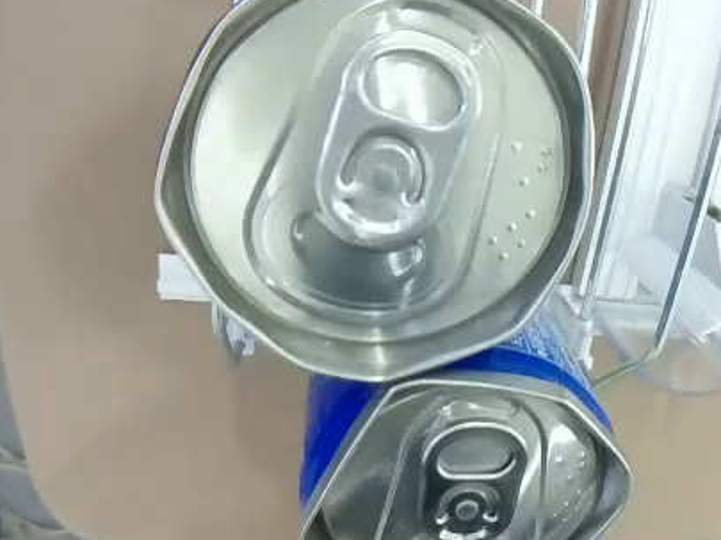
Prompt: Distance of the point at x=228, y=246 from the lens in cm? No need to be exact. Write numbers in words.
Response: Eight centimetres

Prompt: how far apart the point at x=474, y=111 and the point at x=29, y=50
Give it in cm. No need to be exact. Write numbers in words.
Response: Nineteen centimetres

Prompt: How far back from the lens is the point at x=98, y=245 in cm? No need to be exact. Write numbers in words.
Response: Twenty-two centimetres

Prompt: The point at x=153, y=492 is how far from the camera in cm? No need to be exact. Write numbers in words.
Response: Twenty-seven centimetres

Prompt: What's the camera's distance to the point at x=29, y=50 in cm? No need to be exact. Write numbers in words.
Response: Twenty centimetres

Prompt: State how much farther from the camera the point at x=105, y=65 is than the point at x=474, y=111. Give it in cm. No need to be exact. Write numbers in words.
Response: Thirteen centimetres

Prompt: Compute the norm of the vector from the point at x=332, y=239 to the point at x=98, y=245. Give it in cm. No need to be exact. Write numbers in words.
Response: Seventeen centimetres

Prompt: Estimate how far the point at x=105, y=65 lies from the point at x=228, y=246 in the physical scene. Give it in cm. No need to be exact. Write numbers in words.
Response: Sixteen centimetres

